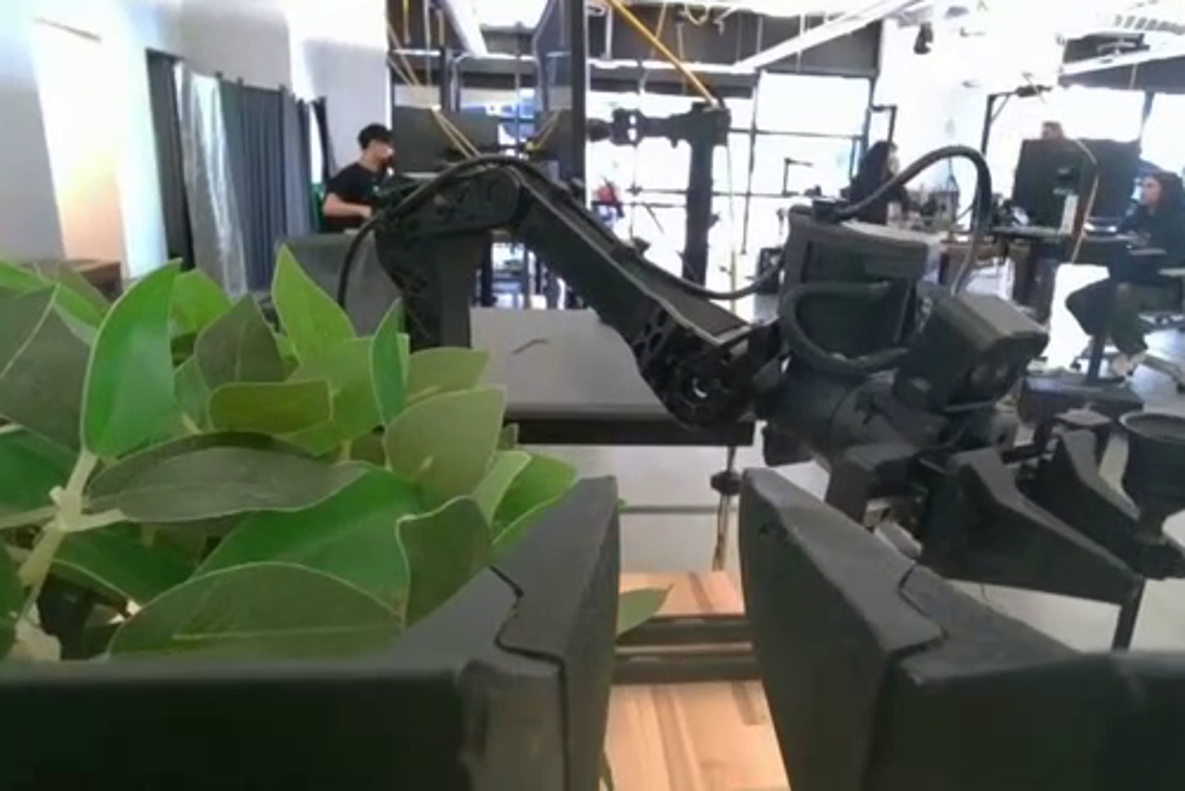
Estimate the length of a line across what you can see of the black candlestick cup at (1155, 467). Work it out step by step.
Physical size ≈ 3.6 cm
Edge pixels: (1137, 504), (1180, 417)
Size in pixels = √((1180 − 1137)² + (504 − 417)²) = 97 px
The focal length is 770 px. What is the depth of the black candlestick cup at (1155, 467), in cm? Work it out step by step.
Distance = focal length × physical size ÷ size in pixels = 770 × 3.6 ÷ 97 = 28.6 cm
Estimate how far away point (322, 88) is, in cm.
569.6
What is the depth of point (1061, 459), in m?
0.363
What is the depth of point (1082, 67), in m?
4.864
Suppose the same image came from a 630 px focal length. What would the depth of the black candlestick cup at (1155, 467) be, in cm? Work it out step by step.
Distance = focal length × physical size ÷ size in pixels = 630 × 3.6 ÷ 97 = 23.4 cm
